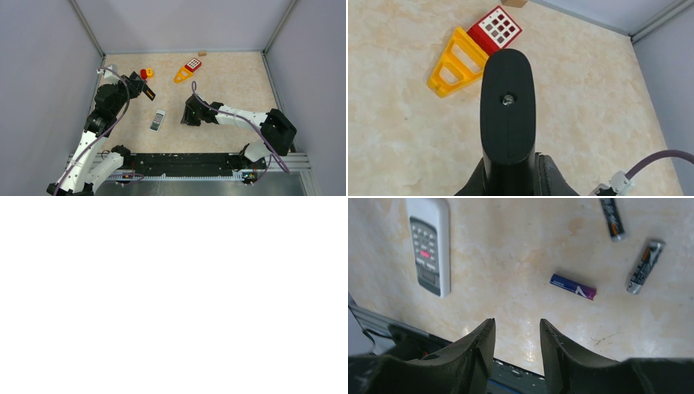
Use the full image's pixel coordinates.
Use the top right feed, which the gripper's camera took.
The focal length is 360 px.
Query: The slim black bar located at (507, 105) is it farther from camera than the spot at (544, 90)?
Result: No.
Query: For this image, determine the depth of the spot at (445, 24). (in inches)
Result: 23.9 inches.
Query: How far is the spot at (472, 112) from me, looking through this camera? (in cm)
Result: 55.9 centimeters.
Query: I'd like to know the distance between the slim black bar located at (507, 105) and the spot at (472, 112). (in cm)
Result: 47.0 centimeters.
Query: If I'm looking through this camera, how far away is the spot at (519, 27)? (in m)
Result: 0.667 meters.
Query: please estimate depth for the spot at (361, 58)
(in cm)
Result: 48.7 centimeters.
